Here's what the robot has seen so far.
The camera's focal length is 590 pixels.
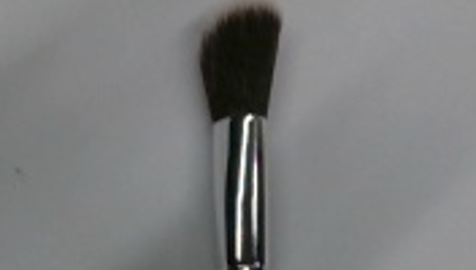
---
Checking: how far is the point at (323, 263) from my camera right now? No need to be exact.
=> Approx. 156 millimetres.
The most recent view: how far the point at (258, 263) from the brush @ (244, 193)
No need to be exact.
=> Approx. 18 millimetres.
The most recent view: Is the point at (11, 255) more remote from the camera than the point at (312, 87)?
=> No.
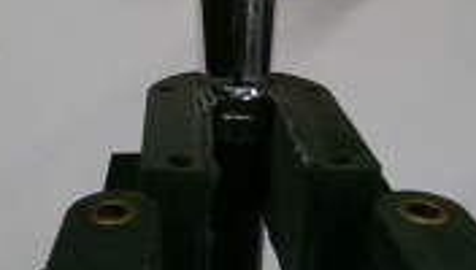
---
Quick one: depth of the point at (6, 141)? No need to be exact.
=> Approx. 228 millimetres.
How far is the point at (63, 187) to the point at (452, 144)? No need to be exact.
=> Approx. 161 millimetres.
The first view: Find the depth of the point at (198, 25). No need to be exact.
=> Approx. 171 millimetres.
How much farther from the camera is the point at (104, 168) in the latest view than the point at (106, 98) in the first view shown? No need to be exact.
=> 64 millimetres.
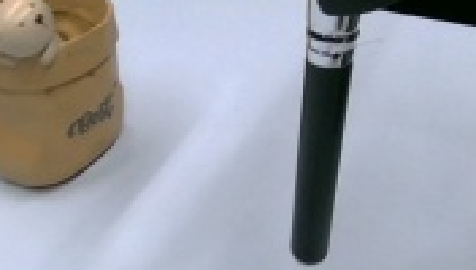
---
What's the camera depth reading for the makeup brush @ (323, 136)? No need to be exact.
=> Approx. 157 millimetres.
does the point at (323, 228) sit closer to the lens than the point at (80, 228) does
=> Yes.
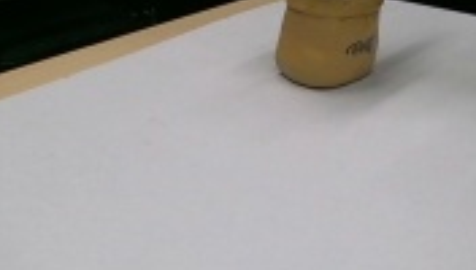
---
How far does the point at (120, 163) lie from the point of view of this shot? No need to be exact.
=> Approx. 381 millimetres.
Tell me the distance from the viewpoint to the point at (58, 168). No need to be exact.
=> Approx. 374 millimetres.
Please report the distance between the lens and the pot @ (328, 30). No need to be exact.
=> Approx. 456 millimetres.
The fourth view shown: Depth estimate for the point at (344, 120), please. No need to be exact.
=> Approx. 435 millimetres.
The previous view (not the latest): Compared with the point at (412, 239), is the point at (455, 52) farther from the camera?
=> Yes.
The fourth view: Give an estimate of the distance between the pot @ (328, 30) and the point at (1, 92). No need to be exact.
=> Approx. 300 millimetres.
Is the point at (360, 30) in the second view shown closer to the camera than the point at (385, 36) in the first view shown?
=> No.
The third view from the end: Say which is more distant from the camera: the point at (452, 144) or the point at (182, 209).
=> The point at (452, 144).
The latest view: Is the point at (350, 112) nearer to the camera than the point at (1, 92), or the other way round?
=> The point at (350, 112).
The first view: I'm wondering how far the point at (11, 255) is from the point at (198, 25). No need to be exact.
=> Approx. 81 millimetres.
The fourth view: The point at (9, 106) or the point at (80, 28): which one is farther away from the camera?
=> The point at (80, 28).
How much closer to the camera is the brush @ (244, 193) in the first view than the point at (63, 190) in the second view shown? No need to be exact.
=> 63 millimetres.
